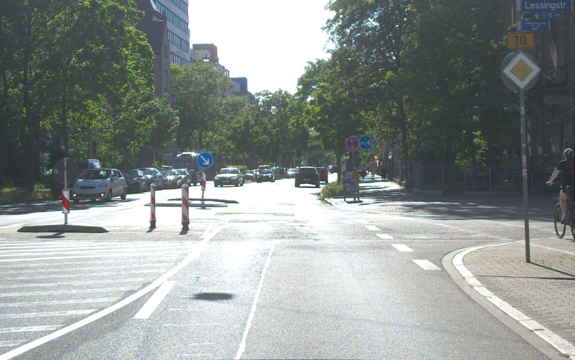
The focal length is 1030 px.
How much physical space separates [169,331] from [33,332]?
1.19 meters

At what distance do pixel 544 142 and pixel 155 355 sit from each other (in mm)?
43740

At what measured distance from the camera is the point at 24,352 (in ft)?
26.5

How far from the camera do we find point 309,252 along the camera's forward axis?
56.5 ft

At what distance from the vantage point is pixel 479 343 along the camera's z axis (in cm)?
879

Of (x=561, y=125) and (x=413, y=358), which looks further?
(x=561, y=125)

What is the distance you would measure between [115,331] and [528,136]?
48492 mm

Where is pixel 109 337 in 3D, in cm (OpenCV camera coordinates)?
(-150, 136, 876)

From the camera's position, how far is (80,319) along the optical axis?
9.82 meters

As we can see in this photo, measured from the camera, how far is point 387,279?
13.4 metres

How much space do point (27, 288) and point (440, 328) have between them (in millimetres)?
5238

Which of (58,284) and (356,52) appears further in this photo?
(356,52)

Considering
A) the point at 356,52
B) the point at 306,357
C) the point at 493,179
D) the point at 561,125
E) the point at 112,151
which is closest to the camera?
the point at 306,357

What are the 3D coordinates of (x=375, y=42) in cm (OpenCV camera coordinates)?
(508, -750, 5799)

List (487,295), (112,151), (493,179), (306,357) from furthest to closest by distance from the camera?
(112,151) → (493,179) → (487,295) → (306,357)

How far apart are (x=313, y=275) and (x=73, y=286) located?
3218 mm

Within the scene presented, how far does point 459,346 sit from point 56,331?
3536 millimetres

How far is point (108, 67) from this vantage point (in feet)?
163

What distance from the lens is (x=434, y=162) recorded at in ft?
164

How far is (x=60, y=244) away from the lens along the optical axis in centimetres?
1843

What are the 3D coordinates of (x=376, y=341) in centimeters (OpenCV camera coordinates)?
(78, 140, 877)

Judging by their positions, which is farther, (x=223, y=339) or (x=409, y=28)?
(x=409, y=28)

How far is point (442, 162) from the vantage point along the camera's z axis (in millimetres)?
49505
